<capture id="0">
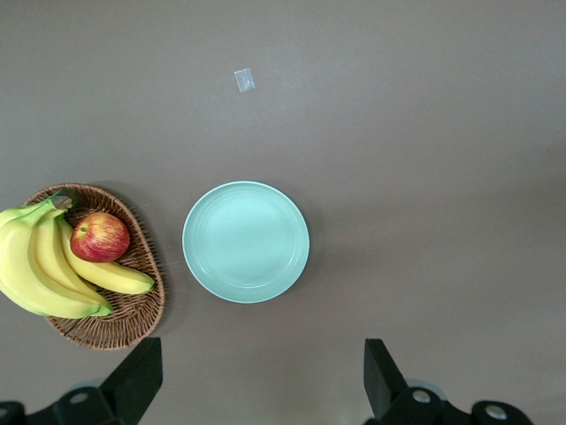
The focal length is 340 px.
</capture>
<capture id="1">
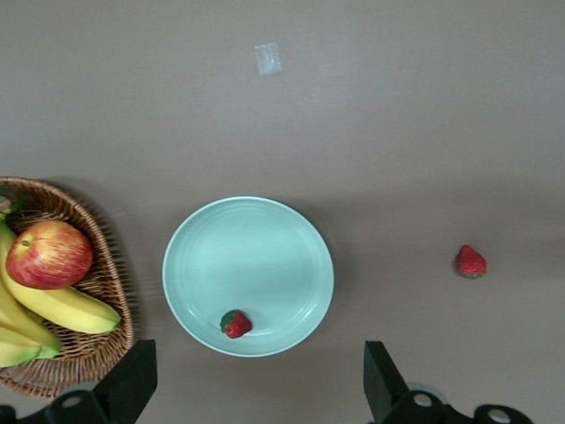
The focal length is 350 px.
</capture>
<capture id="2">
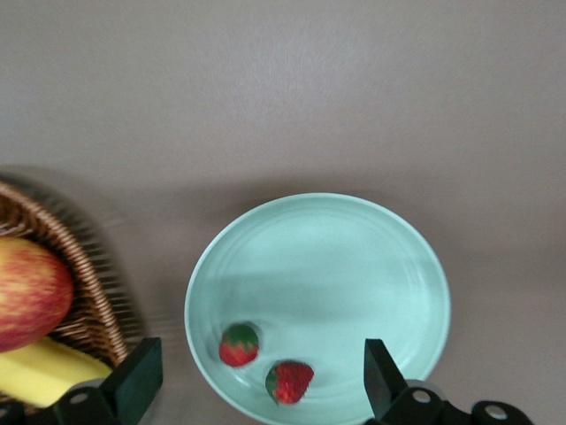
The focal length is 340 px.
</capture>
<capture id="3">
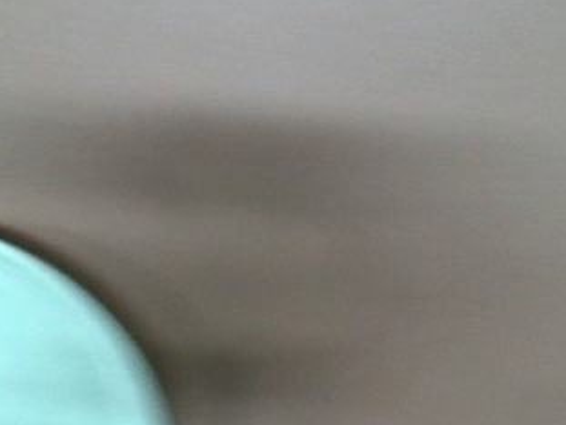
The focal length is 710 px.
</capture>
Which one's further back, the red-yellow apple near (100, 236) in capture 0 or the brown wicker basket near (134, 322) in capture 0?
the brown wicker basket
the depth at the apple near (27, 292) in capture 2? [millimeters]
209 millimeters
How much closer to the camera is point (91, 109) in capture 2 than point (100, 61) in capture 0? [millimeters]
259 millimeters
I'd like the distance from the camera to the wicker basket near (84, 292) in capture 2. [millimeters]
254 millimeters
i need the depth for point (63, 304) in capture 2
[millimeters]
232 millimeters
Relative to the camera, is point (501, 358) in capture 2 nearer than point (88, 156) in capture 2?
no
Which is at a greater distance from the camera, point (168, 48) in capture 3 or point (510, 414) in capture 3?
point (510, 414) in capture 3
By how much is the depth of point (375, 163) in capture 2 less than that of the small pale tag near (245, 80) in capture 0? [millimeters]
255 millimeters
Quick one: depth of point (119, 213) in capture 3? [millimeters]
272 millimeters
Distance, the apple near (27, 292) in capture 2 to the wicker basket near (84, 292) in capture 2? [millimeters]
47 millimeters
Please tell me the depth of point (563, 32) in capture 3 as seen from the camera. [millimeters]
261 millimeters
